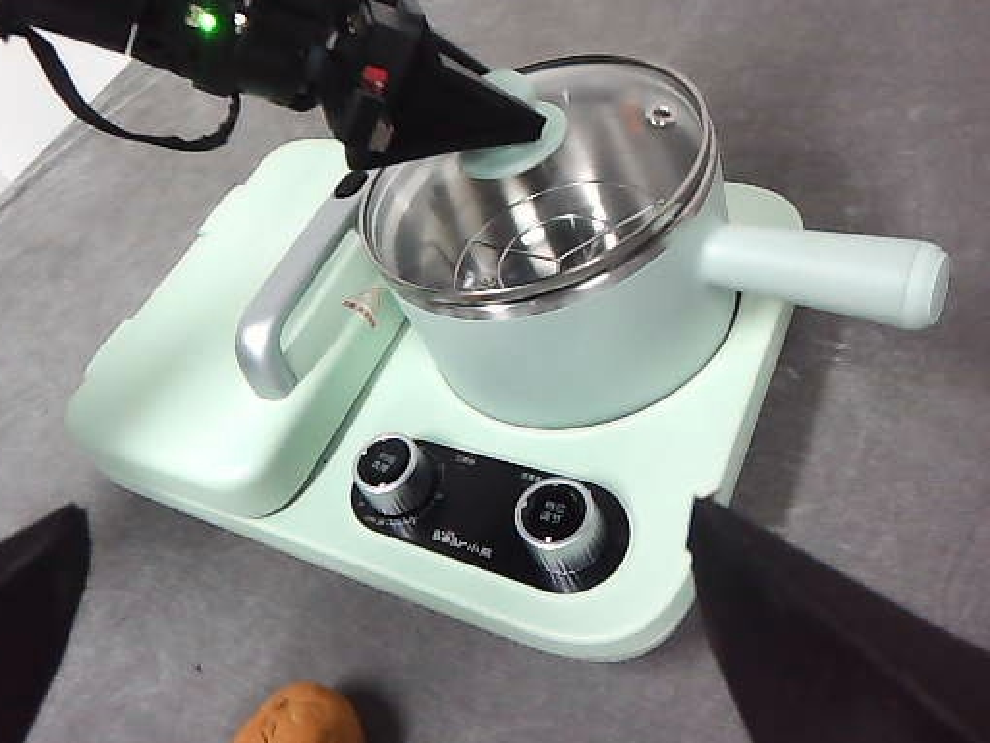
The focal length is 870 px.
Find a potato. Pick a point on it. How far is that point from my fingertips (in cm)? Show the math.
Where the fingertips would meet: pixel (395, 530), depth ≈ 12.3 cm
Potato: pixel (290, 740), depth ≈ 36.0 cm
Forward = object depth - fingertip depth = 36.0 - 12.3 = 23.7 cm
Right of the fingertips ≈ -4.1 cm
Down from the fingertips ≈ 14.3 cm
Distance = √(forward² + right² + down²) = √(23.7² + (-4.1)² + 14.3²) = 28.0 cm
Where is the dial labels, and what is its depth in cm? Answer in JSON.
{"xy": [464, 539], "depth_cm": 37.8}
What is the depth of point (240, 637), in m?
0.457
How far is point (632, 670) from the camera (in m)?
0.369
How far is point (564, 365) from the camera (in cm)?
36.3
